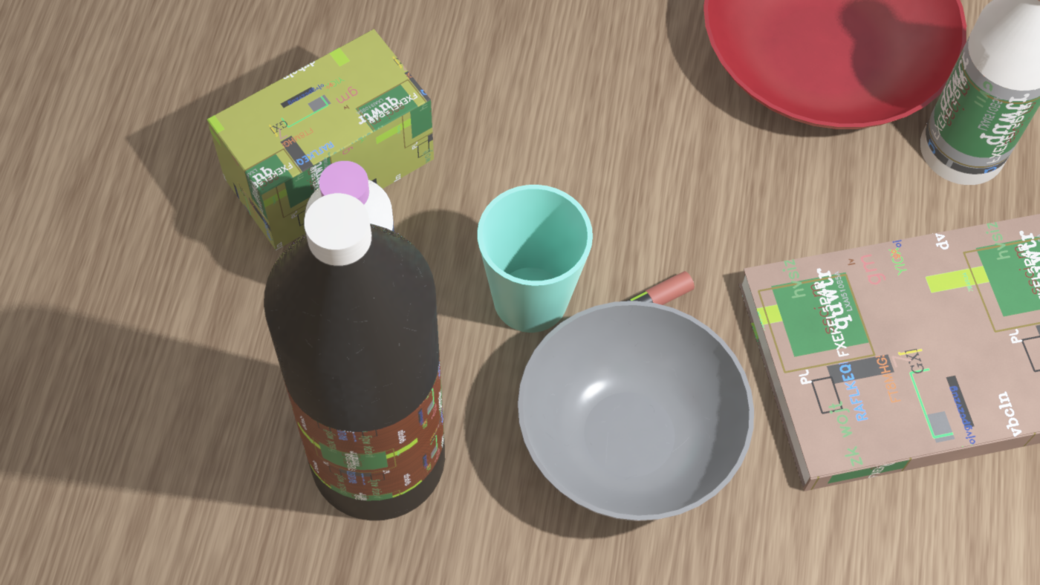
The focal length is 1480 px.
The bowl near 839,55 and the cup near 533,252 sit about 12 inches from each other.
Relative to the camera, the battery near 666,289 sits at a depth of 40 inches.
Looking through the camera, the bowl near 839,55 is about 44 inches away.
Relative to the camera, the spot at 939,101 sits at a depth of 41 inches.
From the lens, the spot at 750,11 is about 44 inches away.
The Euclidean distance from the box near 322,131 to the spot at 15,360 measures 10 inches.
